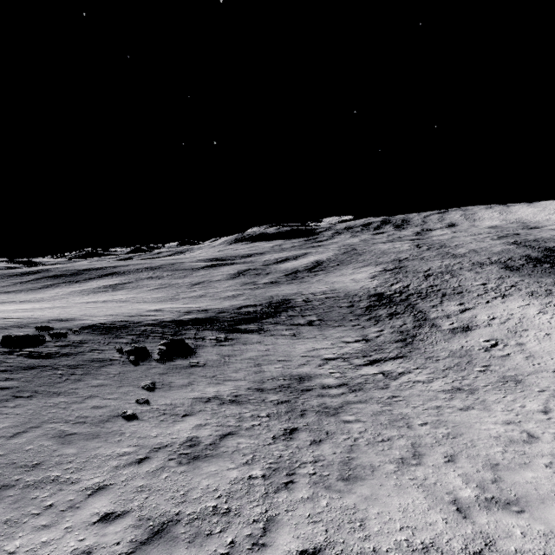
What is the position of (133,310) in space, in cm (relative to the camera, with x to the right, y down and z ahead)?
(-1598, 362, 3089)

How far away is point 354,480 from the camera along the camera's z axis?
24.8 feet

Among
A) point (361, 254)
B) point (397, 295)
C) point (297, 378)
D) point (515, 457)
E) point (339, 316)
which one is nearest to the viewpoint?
point (515, 457)

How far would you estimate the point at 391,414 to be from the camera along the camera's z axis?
11828 millimetres

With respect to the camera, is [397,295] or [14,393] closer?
[14,393]

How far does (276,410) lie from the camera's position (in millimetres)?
11695

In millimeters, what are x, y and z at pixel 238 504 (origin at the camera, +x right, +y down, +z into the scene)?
(-900, 5289, 6473)

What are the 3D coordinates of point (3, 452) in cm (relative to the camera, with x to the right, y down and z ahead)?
(-751, 480, 762)

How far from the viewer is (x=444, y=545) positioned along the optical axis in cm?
566

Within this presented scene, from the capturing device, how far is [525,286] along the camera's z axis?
3447cm

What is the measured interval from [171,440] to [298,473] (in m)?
4.23

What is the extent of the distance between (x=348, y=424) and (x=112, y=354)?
14.1 m

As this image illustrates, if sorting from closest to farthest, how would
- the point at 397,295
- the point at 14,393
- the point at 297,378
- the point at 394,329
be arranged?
the point at 14,393
the point at 297,378
the point at 394,329
the point at 397,295

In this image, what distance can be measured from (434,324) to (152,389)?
24.8 metres

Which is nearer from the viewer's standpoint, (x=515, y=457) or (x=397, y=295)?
(x=515, y=457)

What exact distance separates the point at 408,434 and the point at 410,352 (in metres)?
11.5

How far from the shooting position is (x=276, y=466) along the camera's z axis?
8.02 m

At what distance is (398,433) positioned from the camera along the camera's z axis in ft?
33.8

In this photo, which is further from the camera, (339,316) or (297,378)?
(339,316)

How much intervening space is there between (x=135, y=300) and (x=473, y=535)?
42820 millimetres

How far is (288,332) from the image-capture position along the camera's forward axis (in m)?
25.7

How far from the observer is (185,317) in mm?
28328

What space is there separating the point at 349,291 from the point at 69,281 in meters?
75.4
